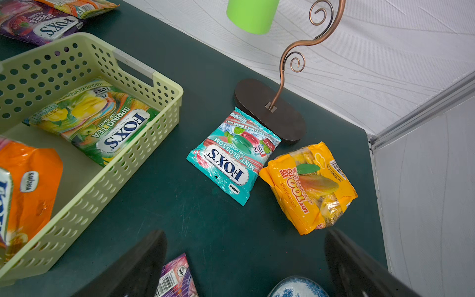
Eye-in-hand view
1. If the camera's view of one object were obstructed by the other after lining them up, which would be doing the obstructing, the teal packet @ (231, 156) or the purple packet @ (175, 283)?
A) the teal packet
B) the purple packet
B
2. Consider two claims. First: the purple packet @ (175, 283) is farther from the lens than the teal packet @ (231, 156). Second: the teal packet @ (231, 156) is farther from the lens than the purple packet @ (175, 283). Which one is wrong, the second claim or the first claim?
A) the second claim
B) the first claim
B
